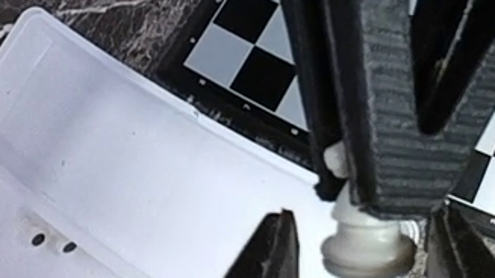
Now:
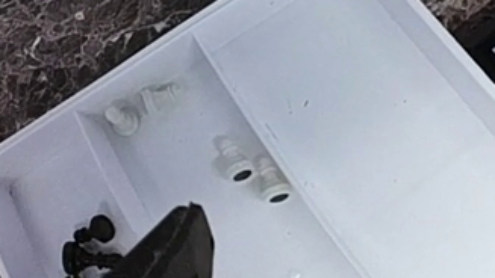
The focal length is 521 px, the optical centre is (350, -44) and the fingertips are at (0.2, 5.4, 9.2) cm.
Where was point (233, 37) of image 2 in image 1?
out of view
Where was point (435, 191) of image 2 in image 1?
[183, 198]
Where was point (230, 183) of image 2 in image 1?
[34, 249]
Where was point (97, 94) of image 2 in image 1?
out of view
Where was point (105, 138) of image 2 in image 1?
out of view
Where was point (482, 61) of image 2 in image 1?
[178, 79]
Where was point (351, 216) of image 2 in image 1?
[128, 243]
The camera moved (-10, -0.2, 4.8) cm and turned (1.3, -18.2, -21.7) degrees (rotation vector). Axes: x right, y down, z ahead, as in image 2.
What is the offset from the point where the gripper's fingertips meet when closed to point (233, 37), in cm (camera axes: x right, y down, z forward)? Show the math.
Same point in image 1: out of view, so can't triangulate
Estimated depth ≈ 29.5 cm
Right of the camera ≈ -6.8 cm
Down from the camera ≈ 4.7 cm
From the fingertips = (right, down, depth) − fingertips = (-6.8, 4.7, 29.5) − (0.2, 5.4, 9.2) = (-7.0, -0.7, 20.3) cm
Would the fingertips close on that exact spot? no
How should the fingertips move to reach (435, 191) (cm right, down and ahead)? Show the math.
Same point in image 1: (183, 198)
Lens distortion: too large to triangulate
Estimated depth ≈ 24.9 cm
Right of the camera ≈ 4.4 cm
Down from the camera ≈ 12.2 cm
From the fingertips = (right, down, depth) − fingertips = (4.4, 12.2, 24.9) − (0.2, 5.4, 9.2) = (4.2, 6.8, 15.7) cm
Would the fingertips close on that exact spot? no
